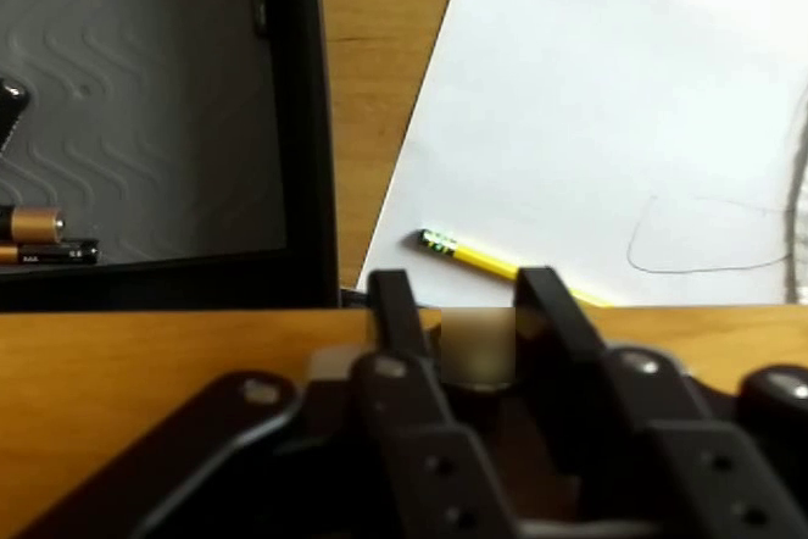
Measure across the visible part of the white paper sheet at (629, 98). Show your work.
Physical size ≈ 14.7 cm
Endpoints: (436, 42), (800, 148)
Apparent size = sqrt((800 - 436)^2 + (148 - 42)^2) = 379 px
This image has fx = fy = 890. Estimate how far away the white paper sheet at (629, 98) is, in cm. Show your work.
Distance = focal length * physical size / apparent size = 890 * 14.7 / 379 = 34.5 cm
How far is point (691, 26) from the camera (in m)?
0.323
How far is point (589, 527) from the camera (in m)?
0.099
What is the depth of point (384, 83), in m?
0.332
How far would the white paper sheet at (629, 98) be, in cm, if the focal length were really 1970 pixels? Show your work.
Distance = focal length * physical size / apparent size = 1970 * 14.7 / 379 = 76.4 cm
